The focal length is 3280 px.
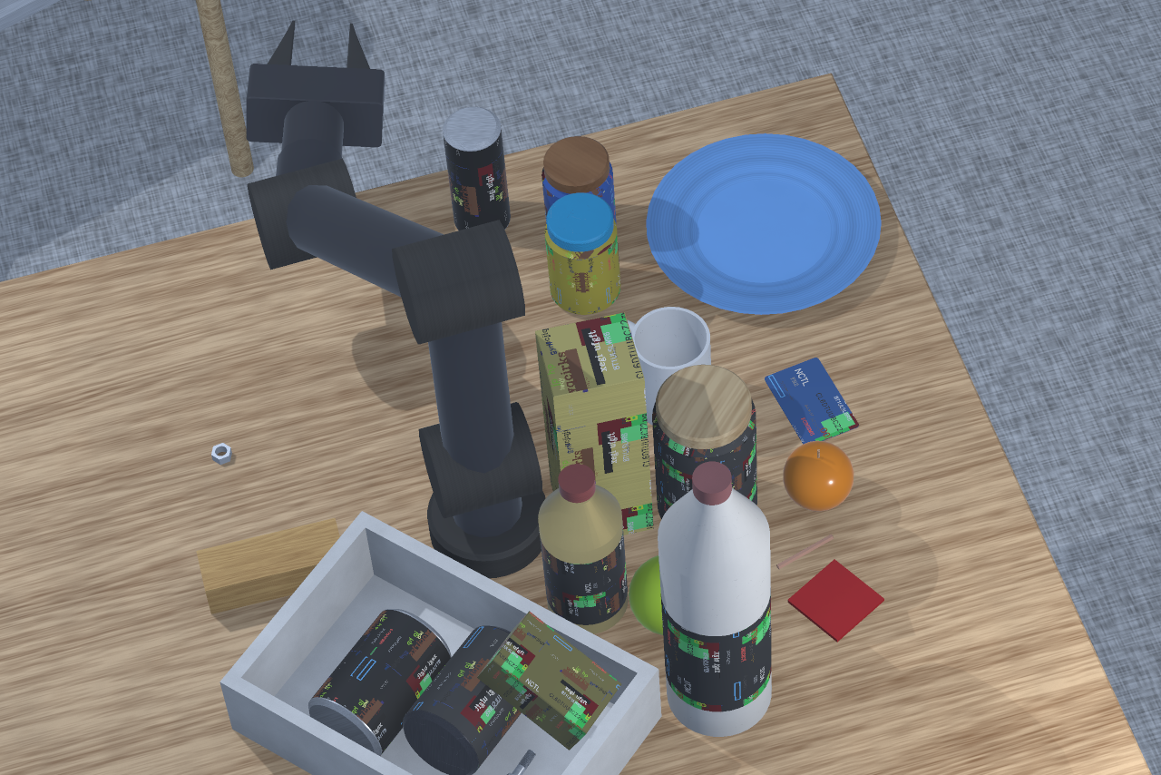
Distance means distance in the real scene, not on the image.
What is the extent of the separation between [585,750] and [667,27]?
170.8cm

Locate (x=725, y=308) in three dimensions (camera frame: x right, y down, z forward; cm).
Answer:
(13.1, -7.2, 297.2)

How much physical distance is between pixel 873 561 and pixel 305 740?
517 millimetres

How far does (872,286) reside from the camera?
2999 mm

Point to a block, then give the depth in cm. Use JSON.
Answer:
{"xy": [263, 564], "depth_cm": 280.6}

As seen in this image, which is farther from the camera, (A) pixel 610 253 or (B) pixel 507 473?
(A) pixel 610 253

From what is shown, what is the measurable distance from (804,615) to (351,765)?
1.360 ft

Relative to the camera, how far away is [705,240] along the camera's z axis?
3.037m

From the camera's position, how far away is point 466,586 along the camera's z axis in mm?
2745

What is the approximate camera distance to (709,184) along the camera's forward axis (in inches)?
120.94

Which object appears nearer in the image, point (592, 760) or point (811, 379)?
point (592, 760)

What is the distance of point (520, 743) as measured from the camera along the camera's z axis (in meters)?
2.725

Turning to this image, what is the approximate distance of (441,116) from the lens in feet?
13.433

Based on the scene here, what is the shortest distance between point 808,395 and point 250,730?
588mm

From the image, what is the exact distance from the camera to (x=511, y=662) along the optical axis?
104.04 inches

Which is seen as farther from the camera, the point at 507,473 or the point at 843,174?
the point at 843,174

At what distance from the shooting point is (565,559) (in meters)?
2.702

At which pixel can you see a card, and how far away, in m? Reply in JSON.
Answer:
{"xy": [811, 401], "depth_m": 2.923}

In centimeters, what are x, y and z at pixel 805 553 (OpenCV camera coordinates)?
(19.4, 14.3, 282.4)
